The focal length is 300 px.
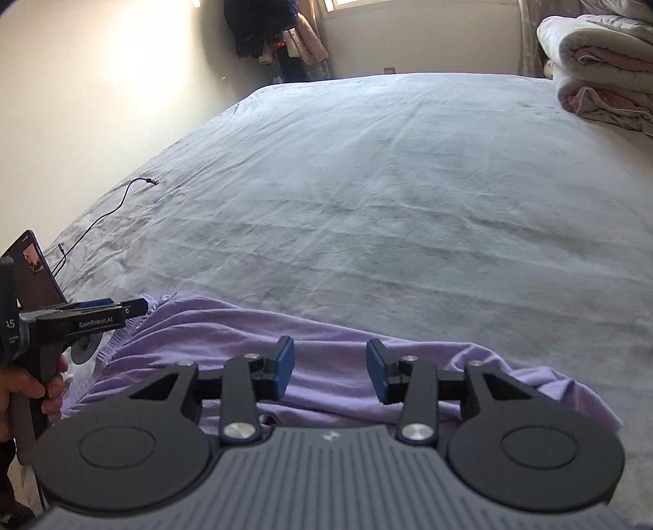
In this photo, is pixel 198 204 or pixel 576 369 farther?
pixel 198 204

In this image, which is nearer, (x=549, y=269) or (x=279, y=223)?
(x=549, y=269)

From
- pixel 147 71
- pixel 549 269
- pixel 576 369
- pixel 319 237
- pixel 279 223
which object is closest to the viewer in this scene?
pixel 576 369

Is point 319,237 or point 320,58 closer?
point 319,237

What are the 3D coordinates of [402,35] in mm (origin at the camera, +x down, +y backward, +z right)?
(-1736, -1692, 544)

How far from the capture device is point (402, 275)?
0.290m

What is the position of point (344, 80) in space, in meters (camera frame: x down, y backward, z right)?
(-0.881, -1.205, 0.073)

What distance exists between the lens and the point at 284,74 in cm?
212.1

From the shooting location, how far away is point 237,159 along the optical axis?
26.33 inches

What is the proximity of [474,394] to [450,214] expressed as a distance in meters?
0.307

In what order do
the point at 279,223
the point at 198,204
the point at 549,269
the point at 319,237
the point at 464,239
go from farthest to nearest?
1. the point at 198,204
2. the point at 279,223
3. the point at 319,237
4. the point at 464,239
5. the point at 549,269

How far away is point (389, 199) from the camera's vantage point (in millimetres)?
389

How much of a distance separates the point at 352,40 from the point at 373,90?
150.5 centimetres

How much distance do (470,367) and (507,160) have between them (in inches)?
17.73

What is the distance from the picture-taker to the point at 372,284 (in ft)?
0.952

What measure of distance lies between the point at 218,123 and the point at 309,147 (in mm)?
768

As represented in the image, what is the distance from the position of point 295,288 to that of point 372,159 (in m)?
0.293

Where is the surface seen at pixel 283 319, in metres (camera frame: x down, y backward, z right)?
(0.045, -0.279, -0.042)

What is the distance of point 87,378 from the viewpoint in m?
0.282

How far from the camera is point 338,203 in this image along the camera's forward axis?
40.9cm

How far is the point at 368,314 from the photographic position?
0.265 m

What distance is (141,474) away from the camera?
0.125 feet

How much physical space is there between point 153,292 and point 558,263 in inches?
19.40
